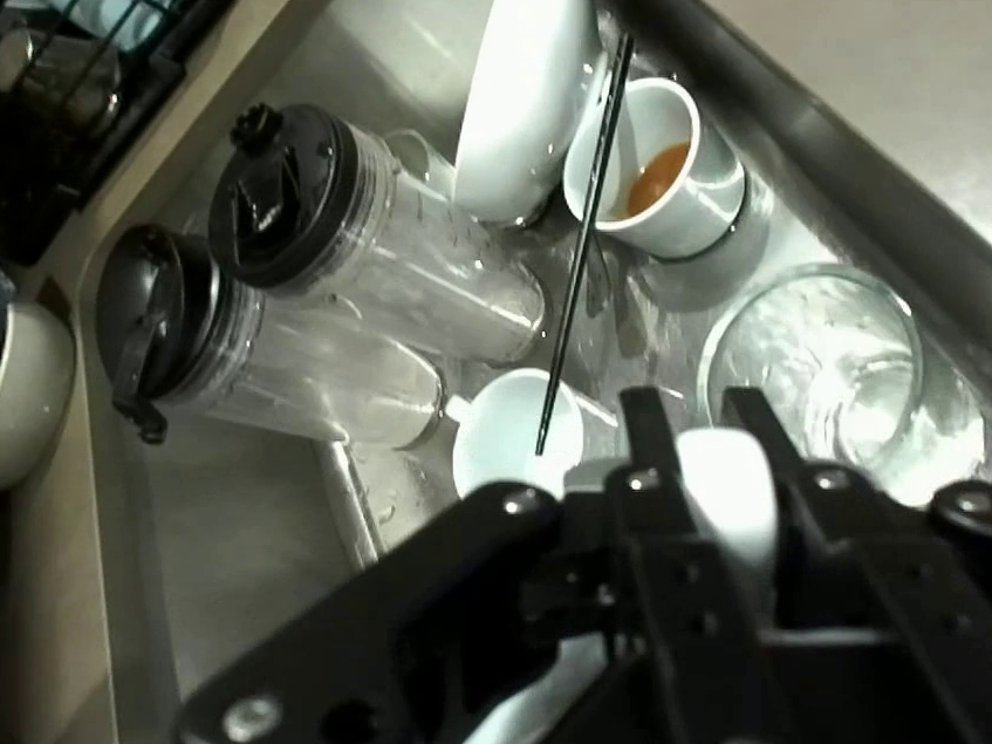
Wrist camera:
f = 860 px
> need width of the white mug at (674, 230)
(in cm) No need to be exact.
8 centimeters.
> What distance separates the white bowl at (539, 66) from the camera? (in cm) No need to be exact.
46 centimeters.
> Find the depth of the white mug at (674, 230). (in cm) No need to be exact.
46 centimeters.
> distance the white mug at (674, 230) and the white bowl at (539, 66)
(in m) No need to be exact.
0.11 meters.
